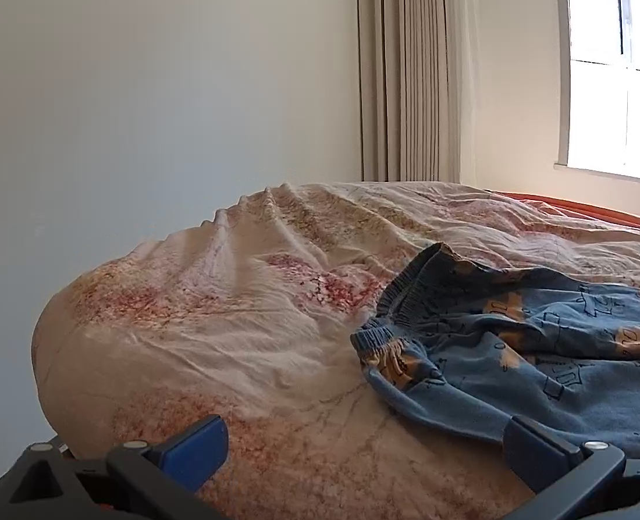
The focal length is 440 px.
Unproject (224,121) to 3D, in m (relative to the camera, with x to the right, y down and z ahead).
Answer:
(-0.413, -0.596, 1.753)

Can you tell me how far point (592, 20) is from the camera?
2.549 meters

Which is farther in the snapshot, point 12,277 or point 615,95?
point 615,95

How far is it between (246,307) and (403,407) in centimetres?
19.5

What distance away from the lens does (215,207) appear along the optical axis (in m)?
1.776

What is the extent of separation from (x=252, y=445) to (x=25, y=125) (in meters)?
1.209

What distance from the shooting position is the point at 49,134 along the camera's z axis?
106.7 cm

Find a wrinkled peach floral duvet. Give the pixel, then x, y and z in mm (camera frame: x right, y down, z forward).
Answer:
(222, 319), at (-88, 52, 380)

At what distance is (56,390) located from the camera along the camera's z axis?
0.343 m

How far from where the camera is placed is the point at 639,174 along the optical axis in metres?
2.246

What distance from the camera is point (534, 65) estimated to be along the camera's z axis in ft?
7.704

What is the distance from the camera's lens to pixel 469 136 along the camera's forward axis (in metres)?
2.541

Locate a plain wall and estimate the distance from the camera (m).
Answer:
(100, 116), 1.223 m

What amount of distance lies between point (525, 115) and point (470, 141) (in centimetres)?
42.7

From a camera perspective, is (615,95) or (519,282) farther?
(615,95)

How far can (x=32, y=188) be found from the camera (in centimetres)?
104.7

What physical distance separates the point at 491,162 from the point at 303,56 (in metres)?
1.380

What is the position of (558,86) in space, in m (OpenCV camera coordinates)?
(1.475, -1.169, 2.307)

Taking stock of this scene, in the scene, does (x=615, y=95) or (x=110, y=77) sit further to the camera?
(x=615, y=95)
